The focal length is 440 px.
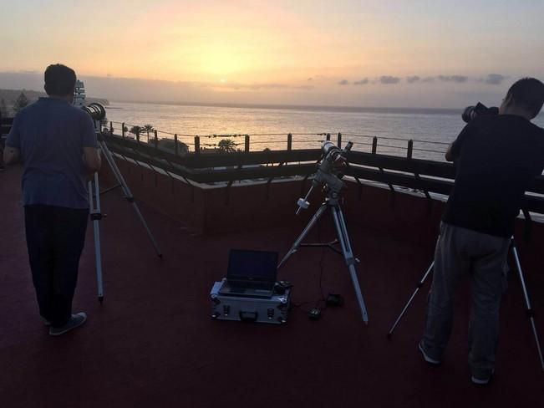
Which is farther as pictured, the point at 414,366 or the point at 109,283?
the point at 109,283

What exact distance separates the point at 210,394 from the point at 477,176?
210 cm

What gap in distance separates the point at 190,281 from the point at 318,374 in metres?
1.94

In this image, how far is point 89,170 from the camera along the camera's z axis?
312cm

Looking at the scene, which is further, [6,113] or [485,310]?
[6,113]

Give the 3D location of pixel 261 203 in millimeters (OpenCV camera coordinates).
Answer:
(-147, -6, 6457)

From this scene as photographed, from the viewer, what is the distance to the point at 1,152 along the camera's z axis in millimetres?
10391

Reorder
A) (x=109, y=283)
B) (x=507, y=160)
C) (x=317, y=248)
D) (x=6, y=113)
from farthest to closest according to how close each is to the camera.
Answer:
(x=6, y=113) → (x=317, y=248) → (x=109, y=283) → (x=507, y=160)

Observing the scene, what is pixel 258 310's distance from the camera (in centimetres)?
364

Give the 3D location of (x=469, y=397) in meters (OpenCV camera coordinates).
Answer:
(1.24, 1.22, 2.77)

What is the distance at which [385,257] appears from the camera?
212 inches

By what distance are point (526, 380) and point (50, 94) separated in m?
3.74

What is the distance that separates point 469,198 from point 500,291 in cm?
64

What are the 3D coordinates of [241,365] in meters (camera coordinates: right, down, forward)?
(-0.21, 1.11, 3.03)

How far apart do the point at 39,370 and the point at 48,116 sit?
1.67 m

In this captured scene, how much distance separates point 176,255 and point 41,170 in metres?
2.42

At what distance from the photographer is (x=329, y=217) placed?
22.7ft

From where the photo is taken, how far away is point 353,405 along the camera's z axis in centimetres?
265

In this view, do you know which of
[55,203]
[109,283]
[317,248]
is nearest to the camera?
[55,203]

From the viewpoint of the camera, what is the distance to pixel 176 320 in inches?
144

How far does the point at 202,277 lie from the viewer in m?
4.61

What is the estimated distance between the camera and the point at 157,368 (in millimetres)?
2969

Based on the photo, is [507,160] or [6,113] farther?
[6,113]
